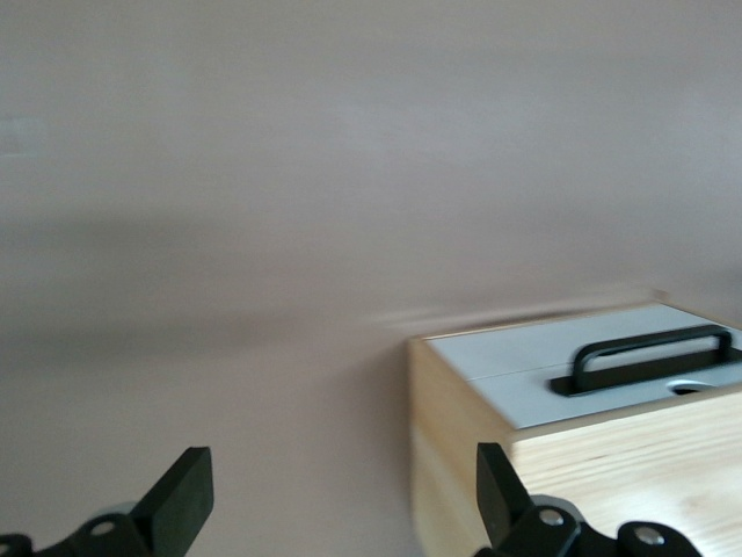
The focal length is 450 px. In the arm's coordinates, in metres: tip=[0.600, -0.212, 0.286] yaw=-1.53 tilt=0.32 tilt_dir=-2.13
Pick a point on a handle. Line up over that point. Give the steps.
Handle: at (649, 357)
Going straight down, the gripper lands at: (284, 274)
Offset right in the image ≈ 0.301 m
Offset up in the image ≈ -0.069 m
Image right, in the arm's axes = (cos(yaw), sin(yaw)) = (cos(-1.53), sin(-1.53)) = (0.041, -0.999)
Image up, in the arm's axes = (-sin(yaw), cos(yaw)) = (0.999, 0.041)
Move = offset right · image right + offset up · image up = 0.301 · (0.041, -0.999) + (-0.069) · (0.999, 0.041) = (-0.057, -0.304) m
Goal = tip + move = (0.600, -0.212) + (-0.057, -0.304) = (0.543, -0.516) m
Length of the move = √((-0.057)² + (-0.304)²) = 0.309 m
Lined up before moving (within 0.02 m)? 0.309 ≥ 0.02, so no
